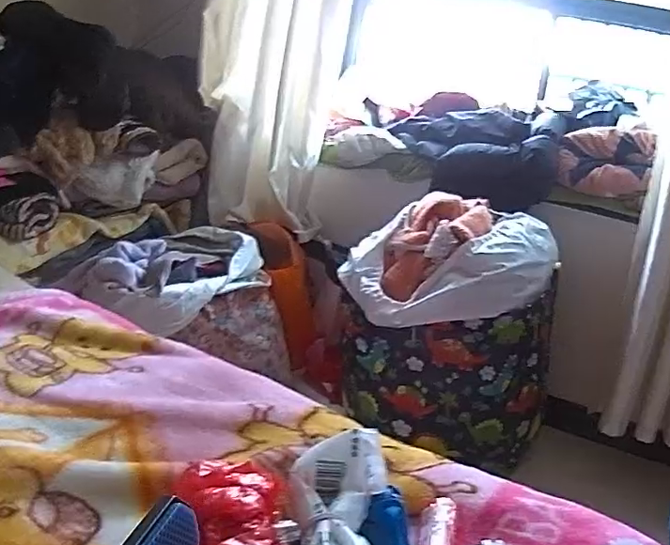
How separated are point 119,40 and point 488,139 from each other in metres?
1.749

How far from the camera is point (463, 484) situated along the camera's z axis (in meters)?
0.444

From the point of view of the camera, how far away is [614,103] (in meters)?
1.509

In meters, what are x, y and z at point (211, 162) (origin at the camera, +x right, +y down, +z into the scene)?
(-0.419, -0.375, 1.904)

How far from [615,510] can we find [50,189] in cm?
175.4

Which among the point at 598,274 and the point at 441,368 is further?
the point at 598,274

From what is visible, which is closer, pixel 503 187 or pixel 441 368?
pixel 441 368

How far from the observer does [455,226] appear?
48.67 inches

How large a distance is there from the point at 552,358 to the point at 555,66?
126.3 cm

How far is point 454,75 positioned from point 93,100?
4.701 ft

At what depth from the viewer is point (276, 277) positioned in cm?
165.8

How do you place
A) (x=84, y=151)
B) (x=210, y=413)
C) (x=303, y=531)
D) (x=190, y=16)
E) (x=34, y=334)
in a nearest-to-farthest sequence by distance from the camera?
(x=303, y=531)
(x=210, y=413)
(x=34, y=334)
(x=84, y=151)
(x=190, y=16)

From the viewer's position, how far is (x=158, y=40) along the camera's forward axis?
7.444 ft

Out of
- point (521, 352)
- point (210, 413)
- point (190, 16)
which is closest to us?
point (210, 413)

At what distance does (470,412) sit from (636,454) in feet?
1.849

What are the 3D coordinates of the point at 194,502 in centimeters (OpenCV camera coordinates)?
(-9.0, 13.7, 32.9)

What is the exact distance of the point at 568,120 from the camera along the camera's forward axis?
1572 mm

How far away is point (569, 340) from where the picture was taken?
146.4 centimetres

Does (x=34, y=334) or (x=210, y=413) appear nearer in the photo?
(x=210, y=413)

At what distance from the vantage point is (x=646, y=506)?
46.20 inches

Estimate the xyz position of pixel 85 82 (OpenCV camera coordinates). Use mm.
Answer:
(-730, -557, 1500)

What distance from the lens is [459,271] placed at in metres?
1.202

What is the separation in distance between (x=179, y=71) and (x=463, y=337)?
1448mm
